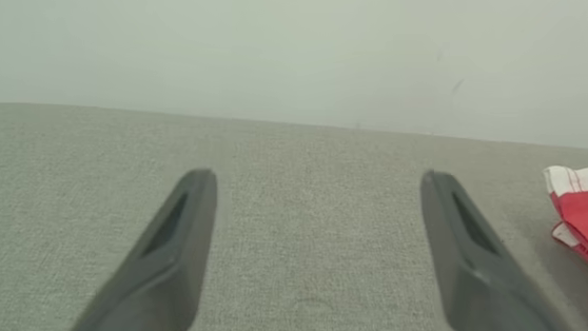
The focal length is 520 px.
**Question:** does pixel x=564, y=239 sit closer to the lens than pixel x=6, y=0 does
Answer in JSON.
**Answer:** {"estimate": true}

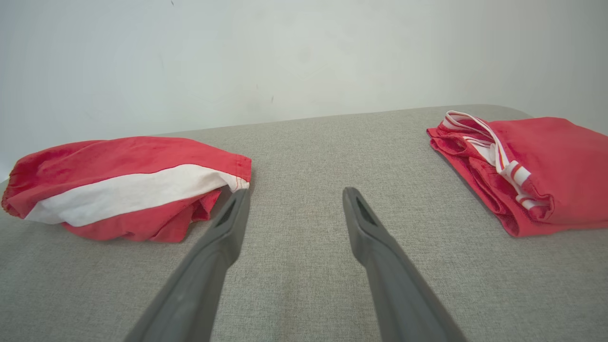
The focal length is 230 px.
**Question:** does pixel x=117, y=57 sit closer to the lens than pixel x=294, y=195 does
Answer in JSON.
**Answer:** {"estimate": false}

